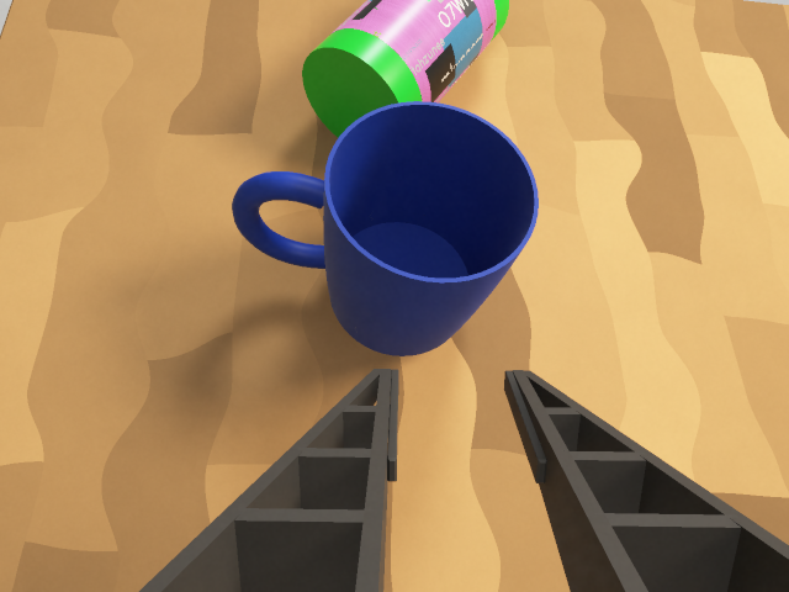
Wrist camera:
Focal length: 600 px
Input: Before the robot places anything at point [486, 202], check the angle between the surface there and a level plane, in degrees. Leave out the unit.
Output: 87
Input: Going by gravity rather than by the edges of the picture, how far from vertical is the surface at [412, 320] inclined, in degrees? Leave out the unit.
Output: 2
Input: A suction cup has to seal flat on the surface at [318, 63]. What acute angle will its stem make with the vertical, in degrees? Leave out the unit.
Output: 90
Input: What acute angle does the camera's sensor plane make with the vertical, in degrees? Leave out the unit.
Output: 64
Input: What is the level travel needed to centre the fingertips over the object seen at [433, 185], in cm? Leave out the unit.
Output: 7
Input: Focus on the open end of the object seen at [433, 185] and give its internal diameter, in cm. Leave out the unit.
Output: 7
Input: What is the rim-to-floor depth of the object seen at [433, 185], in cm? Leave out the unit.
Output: 7
